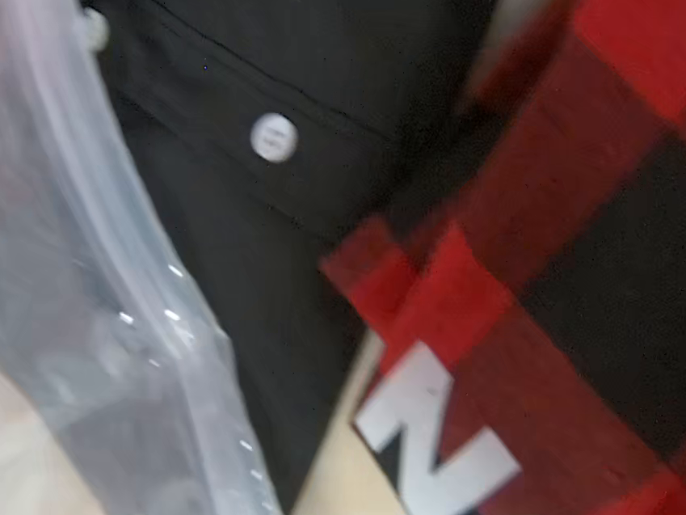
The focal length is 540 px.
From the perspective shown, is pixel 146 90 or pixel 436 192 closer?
pixel 436 192

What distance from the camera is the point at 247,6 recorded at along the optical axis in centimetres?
15.7

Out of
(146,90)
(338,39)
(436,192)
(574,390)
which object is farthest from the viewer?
(146,90)

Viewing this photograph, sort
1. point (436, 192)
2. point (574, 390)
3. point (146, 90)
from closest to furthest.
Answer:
point (574, 390), point (436, 192), point (146, 90)

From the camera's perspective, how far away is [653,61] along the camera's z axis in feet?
0.301

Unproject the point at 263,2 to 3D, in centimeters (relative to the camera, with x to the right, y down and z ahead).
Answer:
(-2.2, -6.4, 15.4)

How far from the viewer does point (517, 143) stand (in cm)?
10.6

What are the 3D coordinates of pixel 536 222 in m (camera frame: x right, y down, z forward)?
(0.037, -0.006, 0.104)

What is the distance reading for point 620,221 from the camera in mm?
95

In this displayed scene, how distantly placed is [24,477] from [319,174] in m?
0.204

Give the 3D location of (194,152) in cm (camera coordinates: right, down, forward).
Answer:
(-4.5, -2.9, 16.8)

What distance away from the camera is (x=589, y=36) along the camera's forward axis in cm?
9.9

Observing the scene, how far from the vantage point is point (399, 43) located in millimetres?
136

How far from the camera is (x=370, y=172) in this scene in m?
0.144

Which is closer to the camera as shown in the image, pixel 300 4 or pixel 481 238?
pixel 481 238

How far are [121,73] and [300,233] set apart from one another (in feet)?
0.259

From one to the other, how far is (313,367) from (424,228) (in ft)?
0.188

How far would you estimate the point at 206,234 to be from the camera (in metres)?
0.168

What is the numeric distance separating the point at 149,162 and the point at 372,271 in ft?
0.299

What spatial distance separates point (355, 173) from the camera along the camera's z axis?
145 mm

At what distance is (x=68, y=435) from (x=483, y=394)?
19.2 centimetres
